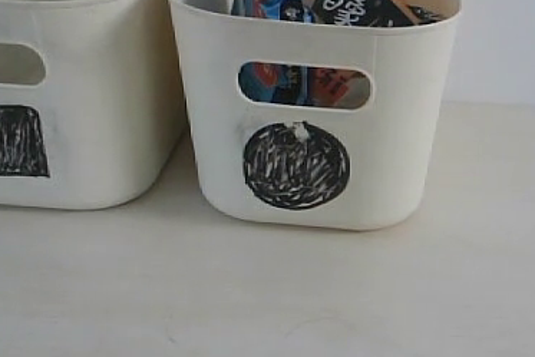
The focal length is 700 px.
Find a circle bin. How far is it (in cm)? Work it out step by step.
Position in the image: (375, 146)
Opposite edges: (185, 82), (443, 82)
Size in pixels = 443 - 185 = 258 px
Actual size ~ 15.6 cm
Distance from the camera = focal length * actual size / size in pixels = 700 * 15.6 / 258 = 42.3 cm
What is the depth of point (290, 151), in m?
0.434
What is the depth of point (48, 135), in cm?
44.7
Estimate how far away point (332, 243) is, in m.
0.467
